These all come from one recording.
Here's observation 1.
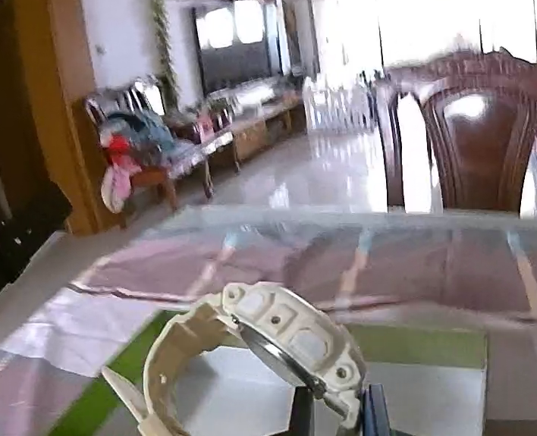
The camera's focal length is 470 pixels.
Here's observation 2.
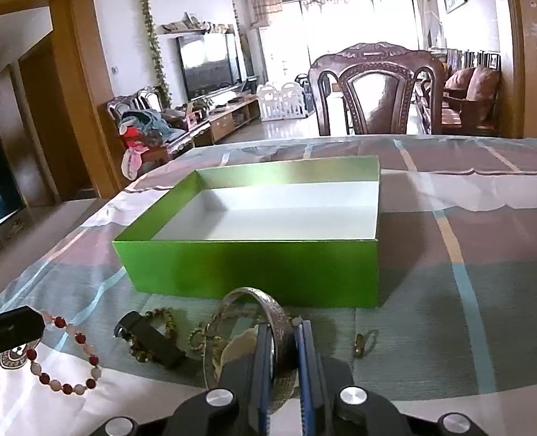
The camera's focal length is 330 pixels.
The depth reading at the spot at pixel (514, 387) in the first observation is 31.7 cm.
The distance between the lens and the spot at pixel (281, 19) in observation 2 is 536.9 cm.
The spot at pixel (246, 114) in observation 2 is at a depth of 492.6 cm.
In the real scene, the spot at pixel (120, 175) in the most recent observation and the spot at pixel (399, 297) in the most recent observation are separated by 348.2 cm, point to point.
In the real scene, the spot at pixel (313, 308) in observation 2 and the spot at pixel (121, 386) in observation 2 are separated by 19.4 cm, point to point.
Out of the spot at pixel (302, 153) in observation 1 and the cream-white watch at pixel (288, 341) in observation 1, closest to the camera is the cream-white watch at pixel (288, 341) in observation 1.
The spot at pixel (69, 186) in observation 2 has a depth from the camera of 367.3 cm.
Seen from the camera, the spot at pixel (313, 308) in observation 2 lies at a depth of 30.0 cm.
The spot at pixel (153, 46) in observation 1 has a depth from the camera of 384.6 cm.
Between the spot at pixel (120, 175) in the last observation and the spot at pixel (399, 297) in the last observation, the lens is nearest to the spot at pixel (399, 297) in the last observation.
